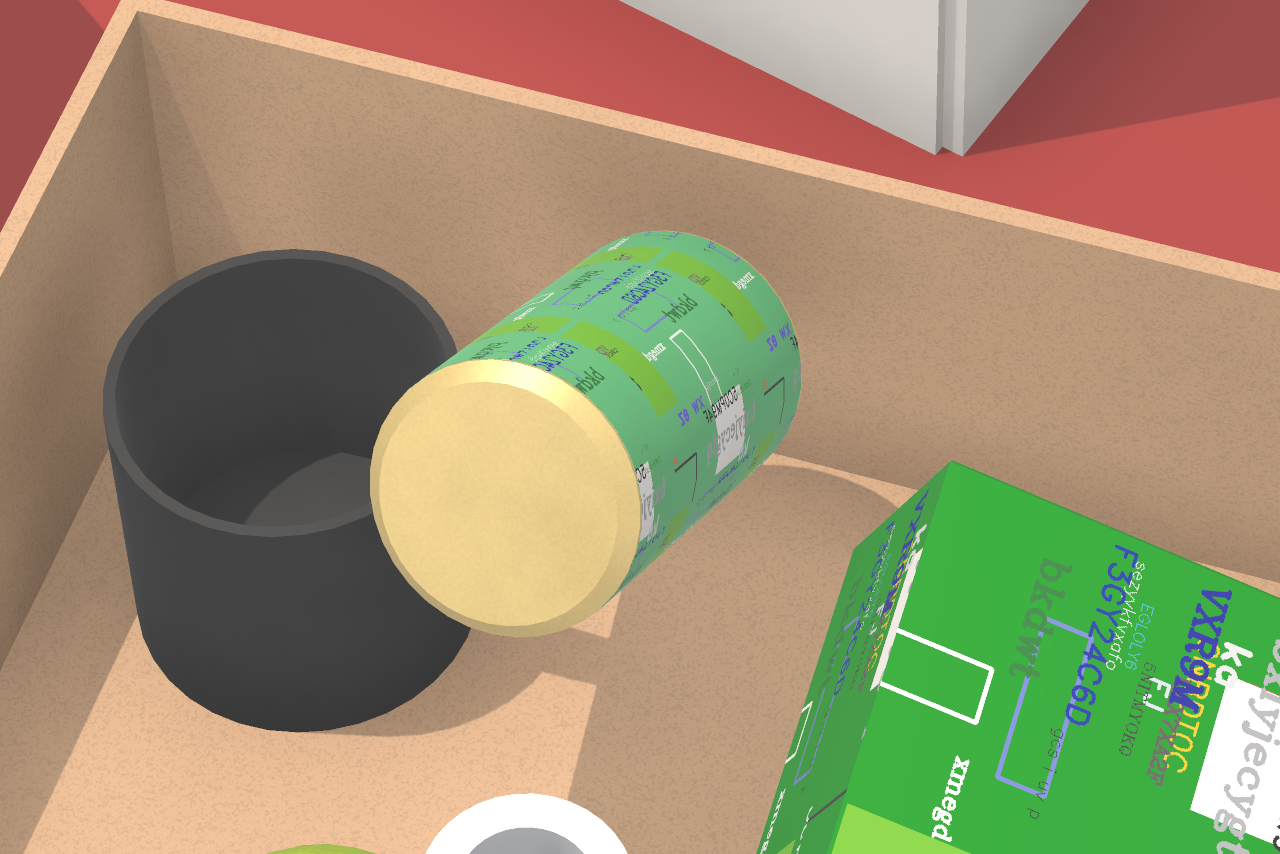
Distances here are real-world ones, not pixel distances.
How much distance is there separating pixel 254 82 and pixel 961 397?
193 mm

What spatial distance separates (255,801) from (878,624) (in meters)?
0.202

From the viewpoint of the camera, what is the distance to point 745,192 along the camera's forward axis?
1389 millimetres

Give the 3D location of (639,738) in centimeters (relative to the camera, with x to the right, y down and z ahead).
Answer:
(0.0, 7.8, 142.0)

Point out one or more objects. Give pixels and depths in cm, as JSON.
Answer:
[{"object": "mug", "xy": [273, 443], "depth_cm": 146.7}]

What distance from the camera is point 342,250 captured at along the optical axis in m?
1.465

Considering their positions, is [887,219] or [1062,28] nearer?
[887,219]

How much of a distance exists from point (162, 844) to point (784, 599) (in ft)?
0.557

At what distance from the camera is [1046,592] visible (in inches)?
50.32

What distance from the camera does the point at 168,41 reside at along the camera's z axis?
1.419m

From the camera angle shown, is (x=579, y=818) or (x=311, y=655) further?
(x=311, y=655)

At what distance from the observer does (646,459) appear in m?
1.287

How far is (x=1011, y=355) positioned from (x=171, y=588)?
21.4cm

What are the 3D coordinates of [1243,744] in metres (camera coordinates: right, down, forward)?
(0.135, 0.071, 1.280)

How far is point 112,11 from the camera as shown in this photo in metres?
1.572

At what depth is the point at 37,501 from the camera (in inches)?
56.42

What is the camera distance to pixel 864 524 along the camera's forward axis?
1.457 metres

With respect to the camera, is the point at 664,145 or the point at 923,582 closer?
the point at 923,582
